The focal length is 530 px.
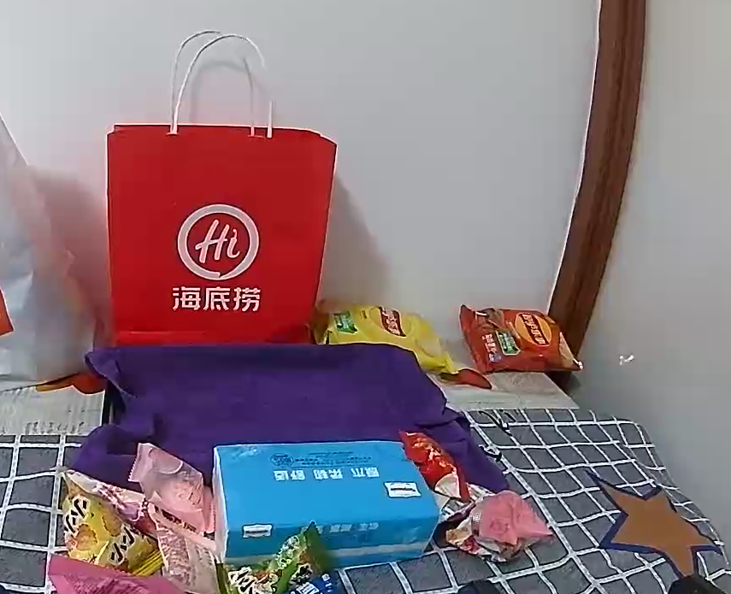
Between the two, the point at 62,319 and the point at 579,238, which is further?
the point at 579,238

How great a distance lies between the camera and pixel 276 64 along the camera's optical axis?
59.2 centimetres

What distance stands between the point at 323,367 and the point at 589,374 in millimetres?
492

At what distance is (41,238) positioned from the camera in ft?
1.46

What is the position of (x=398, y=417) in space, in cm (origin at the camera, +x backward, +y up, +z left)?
(-54.8, -12.6, -3.7)

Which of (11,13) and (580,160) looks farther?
(580,160)

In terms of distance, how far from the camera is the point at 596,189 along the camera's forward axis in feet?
2.58

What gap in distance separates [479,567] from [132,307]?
432mm

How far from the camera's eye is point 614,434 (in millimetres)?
636

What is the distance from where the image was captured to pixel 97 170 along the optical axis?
0.55 metres

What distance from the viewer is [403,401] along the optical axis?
56.7 centimetres

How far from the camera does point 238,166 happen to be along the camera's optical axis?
1.679ft

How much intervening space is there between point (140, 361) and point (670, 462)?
0.72 m

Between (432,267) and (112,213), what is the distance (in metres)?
0.46

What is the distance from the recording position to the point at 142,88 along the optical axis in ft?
1.78

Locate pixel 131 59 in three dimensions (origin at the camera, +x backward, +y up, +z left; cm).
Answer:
(-52.3, 29.1, 24.2)

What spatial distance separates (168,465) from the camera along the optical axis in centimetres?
34.7

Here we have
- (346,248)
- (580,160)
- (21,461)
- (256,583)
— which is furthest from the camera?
(580,160)

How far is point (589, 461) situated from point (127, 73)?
2.246 ft

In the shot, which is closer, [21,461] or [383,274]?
[21,461]

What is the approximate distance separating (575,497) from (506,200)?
451 millimetres

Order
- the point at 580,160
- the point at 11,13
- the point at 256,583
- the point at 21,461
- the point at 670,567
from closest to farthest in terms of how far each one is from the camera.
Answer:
the point at 256,583 → the point at 21,461 → the point at 670,567 → the point at 11,13 → the point at 580,160

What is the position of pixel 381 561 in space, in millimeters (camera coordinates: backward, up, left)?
(-356, -193, -19)
